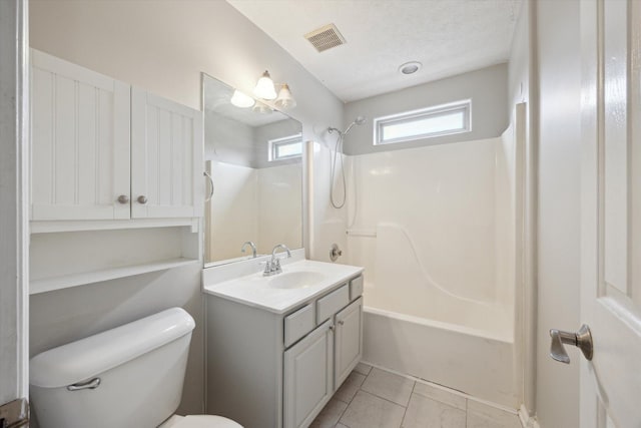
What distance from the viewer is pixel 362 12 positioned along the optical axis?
1.62 meters

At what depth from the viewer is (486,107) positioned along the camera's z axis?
2299 mm

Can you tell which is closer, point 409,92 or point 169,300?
point 169,300

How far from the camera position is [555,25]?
44.1 inches

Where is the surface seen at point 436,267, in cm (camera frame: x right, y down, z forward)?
(112, 52, 241)

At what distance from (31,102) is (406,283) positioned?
2.65 meters

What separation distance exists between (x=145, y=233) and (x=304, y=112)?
1.62 metres

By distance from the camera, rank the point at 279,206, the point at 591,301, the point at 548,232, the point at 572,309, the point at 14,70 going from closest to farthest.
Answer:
the point at 14,70, the point at 591,301, the point at 572,309, the point at 548,232, the point at 279,206

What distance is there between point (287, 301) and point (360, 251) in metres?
1.73

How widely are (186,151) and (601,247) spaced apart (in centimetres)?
139

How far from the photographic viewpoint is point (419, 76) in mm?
2391

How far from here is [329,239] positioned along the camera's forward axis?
98.7 inches

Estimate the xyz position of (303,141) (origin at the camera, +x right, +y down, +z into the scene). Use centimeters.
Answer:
(-15, -64, 220)

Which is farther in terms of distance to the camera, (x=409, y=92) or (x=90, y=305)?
(x=409, y=92)

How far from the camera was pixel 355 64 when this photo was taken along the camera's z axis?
85.7 inches

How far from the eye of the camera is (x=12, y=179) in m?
0.35

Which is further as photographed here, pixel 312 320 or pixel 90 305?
pixel 312 320

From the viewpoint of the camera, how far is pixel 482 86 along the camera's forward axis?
2.30 metres

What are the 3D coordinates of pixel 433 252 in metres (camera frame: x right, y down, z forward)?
(1.11, 0.37, 2.43)

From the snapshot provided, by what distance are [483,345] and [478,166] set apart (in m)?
1.48

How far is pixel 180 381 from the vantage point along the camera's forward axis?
41.3 inches

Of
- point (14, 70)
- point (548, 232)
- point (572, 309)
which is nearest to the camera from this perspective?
point (14, 70)

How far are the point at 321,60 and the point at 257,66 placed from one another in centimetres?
63
